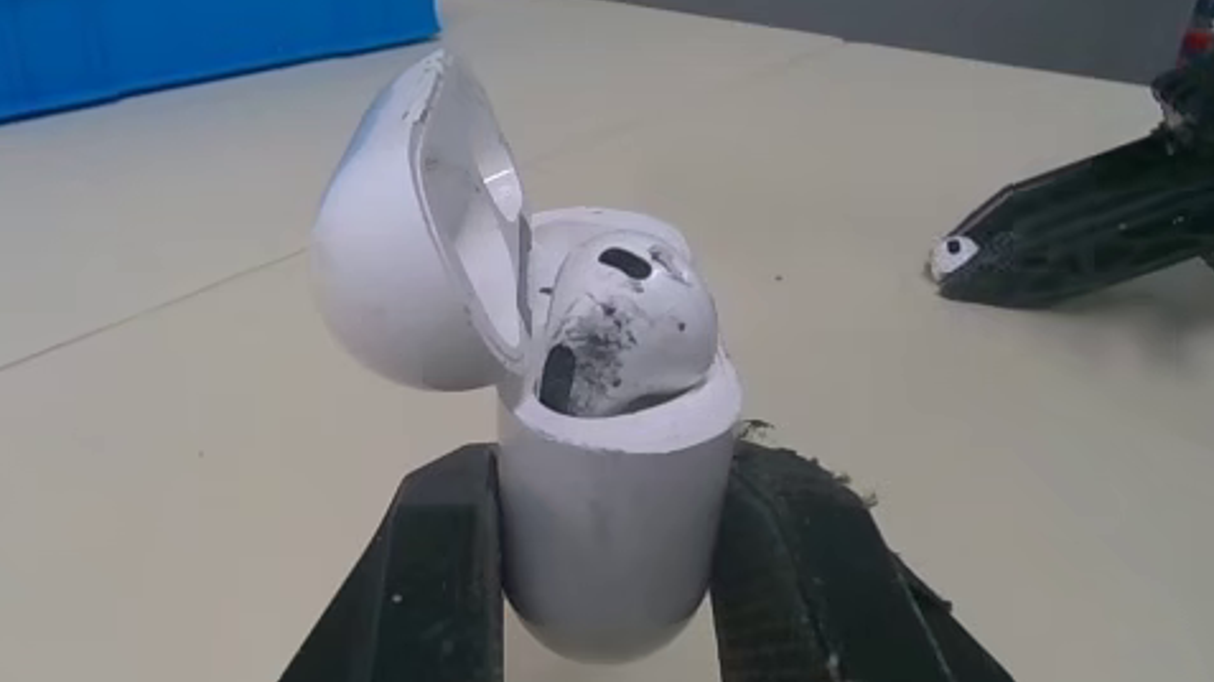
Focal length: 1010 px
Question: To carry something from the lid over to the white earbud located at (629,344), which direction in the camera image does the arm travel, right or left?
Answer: Right.

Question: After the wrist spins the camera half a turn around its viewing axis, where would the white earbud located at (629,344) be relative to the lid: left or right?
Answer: Left.

